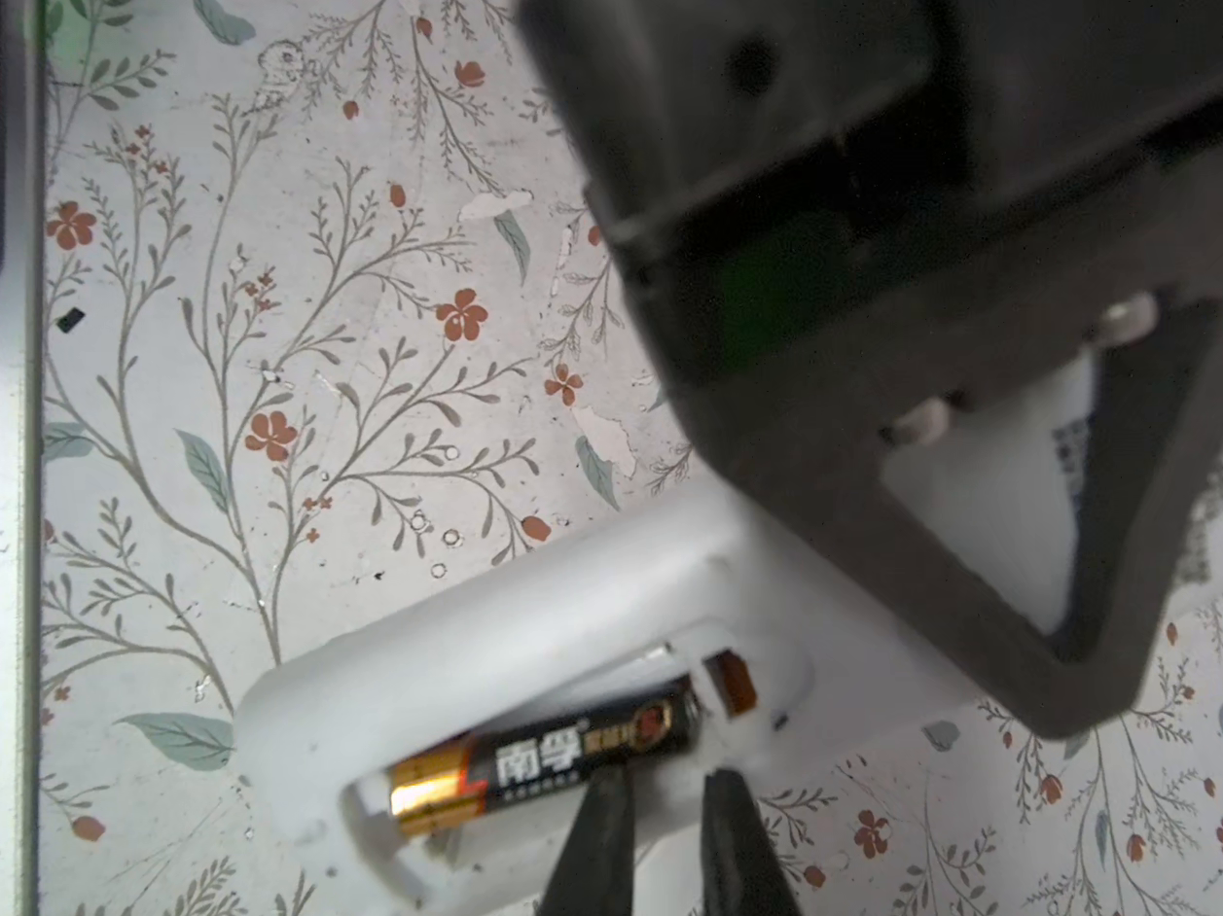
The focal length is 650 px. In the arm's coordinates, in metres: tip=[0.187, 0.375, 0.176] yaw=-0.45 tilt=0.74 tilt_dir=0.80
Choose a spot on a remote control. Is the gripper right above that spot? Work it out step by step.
Remote control: pixel (552, 615)
Where the gripper would land: (655, 797)
Offset right in the image: about -0.018 m
Offset up in the image: about 0.026 m
Image right, in the arm's axes = (cos(yaw), sin(yaw)) = (cos(-0.45), sin(-0.45)) = (0.900, -0.435)
Image up, in the arm's axes = (-sin(yaw), cos(yaw)) = (0.435, 0.900)
Move = offset right * image right + offset up * image up = -0.018 * (0.900, -0.435) + 0.026 * (0.435, 0.900) = (-0.005, 0.031) m
Target = tip + move = (0.187, 0.375) + (-0.005, 0.031) = (0.182, 0.406) m
Length of the move = sqrt((-0.005)^2 + 0.031^2) = 0.031 m
Lined up (within 0.02 m)? 0.031 >= 0.02, so no
